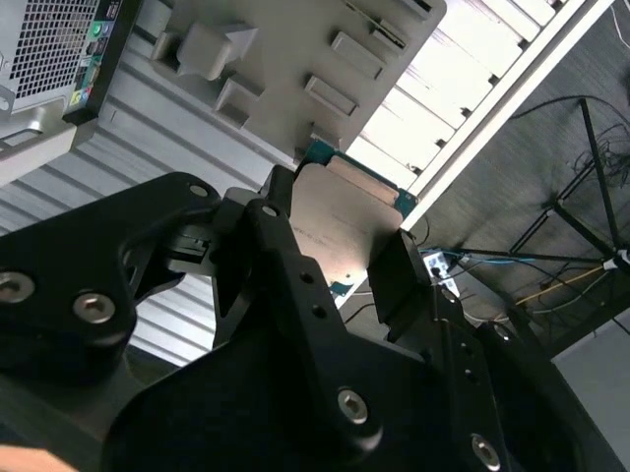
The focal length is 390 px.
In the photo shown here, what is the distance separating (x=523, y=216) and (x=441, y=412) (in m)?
1.479

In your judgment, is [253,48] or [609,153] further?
[609,153]

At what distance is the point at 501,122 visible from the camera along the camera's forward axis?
412 millimetres

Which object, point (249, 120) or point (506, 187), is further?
point (506, 187)

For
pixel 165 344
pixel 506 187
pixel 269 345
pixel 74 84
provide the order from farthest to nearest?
pixel 506 187 > pixel 165 344 > pixel 74 84 > pixel 269 345

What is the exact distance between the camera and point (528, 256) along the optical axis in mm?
1244

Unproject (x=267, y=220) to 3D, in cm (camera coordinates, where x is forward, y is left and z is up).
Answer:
(10.3, 1.2, 0.3)

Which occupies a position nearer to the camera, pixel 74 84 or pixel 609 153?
pixel 74 84

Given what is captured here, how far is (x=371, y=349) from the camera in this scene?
84 millimetres

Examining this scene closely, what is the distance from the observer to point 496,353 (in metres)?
0.103

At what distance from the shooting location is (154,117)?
42.2 cm

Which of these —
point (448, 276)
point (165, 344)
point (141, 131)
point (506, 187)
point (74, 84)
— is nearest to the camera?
point (74, 84)

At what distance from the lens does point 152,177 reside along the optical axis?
45.7cm

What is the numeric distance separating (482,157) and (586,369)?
2.415 ft

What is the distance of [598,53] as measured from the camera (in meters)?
1.104

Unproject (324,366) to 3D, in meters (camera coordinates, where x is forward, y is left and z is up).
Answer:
(0.065, -0.002, -0.022)

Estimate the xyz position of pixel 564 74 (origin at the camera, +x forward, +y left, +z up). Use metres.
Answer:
(1.132, -0.738, 0.470)

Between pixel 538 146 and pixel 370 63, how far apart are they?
3.611ft

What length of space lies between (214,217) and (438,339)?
0.215 ft

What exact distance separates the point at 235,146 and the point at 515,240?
1284mm

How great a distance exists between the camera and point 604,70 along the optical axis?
1126 mm

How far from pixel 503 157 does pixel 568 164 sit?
0.222 m

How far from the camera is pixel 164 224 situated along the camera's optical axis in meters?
0.089
